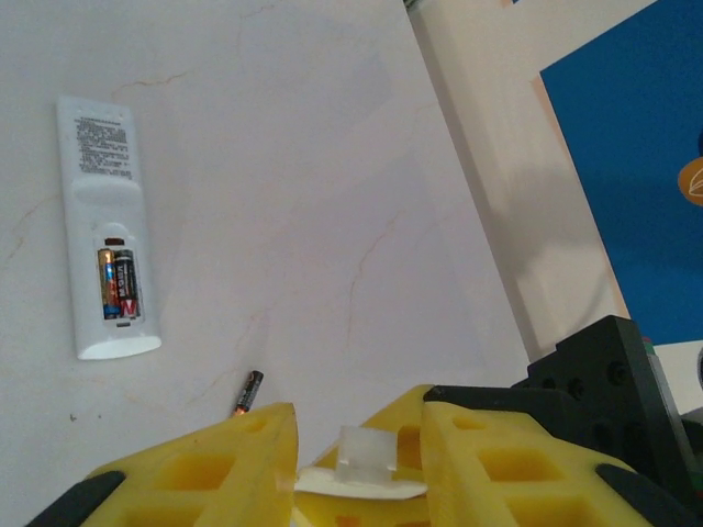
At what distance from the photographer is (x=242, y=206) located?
0.378 metres

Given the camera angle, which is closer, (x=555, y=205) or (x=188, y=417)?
(x=188, y=417)

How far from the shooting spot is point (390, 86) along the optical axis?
0.584 m

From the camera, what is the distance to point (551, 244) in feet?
2.130

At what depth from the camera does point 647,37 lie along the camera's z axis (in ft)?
1.737

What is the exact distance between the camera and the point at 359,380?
0.411 metres

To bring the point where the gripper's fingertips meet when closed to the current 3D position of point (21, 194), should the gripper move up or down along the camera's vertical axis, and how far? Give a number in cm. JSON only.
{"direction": "up", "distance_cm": 7.8}

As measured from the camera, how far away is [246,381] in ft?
1.103

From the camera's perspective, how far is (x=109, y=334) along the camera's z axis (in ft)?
0.865

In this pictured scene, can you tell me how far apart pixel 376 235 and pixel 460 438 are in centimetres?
41.3

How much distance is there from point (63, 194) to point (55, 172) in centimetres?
2.0

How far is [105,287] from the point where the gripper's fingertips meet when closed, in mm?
240

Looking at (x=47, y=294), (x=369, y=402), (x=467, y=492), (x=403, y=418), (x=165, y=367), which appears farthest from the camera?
(x=369, y=402)

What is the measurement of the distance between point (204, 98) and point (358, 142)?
0.612 feet

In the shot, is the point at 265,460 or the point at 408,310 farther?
the point at 408,310

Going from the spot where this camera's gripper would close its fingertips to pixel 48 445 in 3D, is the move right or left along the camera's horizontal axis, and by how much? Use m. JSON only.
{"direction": "left", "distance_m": 0.177}

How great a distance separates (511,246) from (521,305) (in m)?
0.096

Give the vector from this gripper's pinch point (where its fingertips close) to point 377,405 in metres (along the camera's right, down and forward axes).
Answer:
(0.023, 0.103, 0.322)

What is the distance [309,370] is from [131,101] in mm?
263

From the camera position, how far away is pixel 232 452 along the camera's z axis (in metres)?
0.070

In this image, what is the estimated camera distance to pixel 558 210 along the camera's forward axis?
635 millimetres

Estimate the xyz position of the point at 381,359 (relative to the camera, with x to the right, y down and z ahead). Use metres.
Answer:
(0.030, 0.098, 0.436)

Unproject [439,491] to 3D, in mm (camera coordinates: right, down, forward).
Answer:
(16, 41, 77)

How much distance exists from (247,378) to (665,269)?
0.542m

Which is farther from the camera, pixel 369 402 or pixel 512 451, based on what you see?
pixel 369 402

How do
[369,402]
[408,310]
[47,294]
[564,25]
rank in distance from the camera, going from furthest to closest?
[564,25]
[408,310]
[369,402]
[47,294]

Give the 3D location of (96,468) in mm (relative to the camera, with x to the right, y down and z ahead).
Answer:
(-155, 125, 259)
